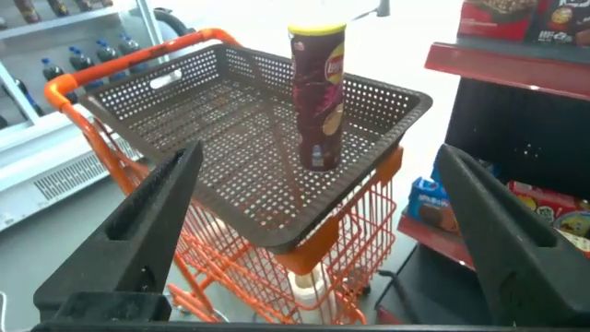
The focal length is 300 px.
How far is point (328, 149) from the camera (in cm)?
43.6
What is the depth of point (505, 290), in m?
0.08
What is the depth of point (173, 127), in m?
0.63
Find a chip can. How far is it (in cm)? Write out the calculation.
Location: (318, 93)
Edges: (293, 99), (343, 97)
Size in the image = √((343 − 293)² + (99 − 97)²) = 50 px
Physical size ≈ 6.5 cm
Distance = focal length × physical size / size in the image = 300 × 6.5 / 50 = 39.0 cm
